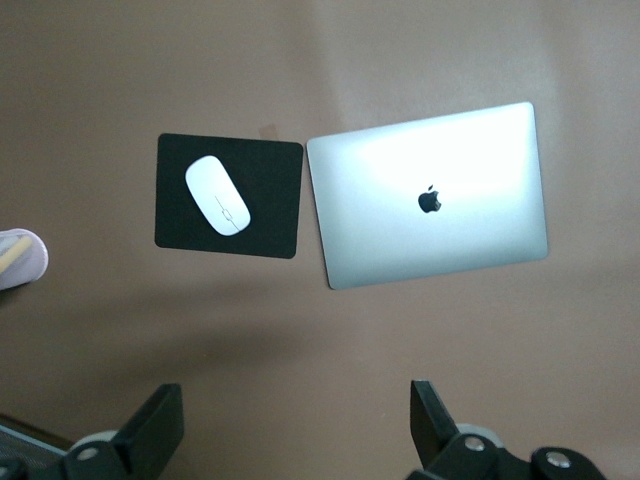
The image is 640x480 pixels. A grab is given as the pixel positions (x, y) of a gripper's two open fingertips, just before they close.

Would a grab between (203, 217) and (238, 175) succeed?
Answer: Yes

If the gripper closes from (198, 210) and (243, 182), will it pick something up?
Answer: Yes

